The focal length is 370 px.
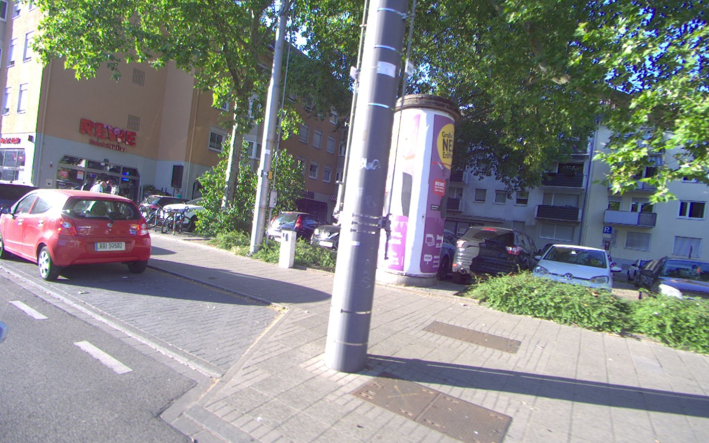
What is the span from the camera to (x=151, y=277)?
714cm

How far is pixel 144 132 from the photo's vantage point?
948 inches

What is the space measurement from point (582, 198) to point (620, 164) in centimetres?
2860

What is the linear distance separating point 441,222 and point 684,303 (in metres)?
4.36

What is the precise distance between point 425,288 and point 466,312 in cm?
159

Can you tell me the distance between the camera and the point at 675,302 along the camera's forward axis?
615cm

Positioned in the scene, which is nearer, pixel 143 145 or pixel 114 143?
pixel 114 143

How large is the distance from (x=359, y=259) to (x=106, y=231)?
17.0 ft

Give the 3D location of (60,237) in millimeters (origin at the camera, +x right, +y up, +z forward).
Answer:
(-4703, -241, 5943)

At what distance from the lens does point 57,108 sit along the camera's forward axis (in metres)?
20.1

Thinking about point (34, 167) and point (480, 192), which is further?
point (480, 192)

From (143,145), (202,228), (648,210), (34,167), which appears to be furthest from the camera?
(648,210)

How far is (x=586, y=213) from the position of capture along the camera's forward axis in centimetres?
3230

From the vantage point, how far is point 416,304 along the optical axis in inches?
268

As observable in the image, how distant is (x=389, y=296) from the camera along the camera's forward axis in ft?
23.5

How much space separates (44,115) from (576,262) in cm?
2489

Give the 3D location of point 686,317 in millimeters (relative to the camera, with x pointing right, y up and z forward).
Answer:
(5268, -1462, 5815)

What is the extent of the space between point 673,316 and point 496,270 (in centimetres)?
362

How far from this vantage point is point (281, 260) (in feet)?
30.7

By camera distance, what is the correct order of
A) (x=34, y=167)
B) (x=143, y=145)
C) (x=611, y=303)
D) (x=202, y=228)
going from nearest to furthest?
(x=611, y=303) → (x=202, y=228) → (x=34, y=167) → (x=143, y=145)

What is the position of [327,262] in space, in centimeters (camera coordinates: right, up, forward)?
(-70, -106, 984)

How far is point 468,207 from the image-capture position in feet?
124

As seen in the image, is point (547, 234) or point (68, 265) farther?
point (547, 234)
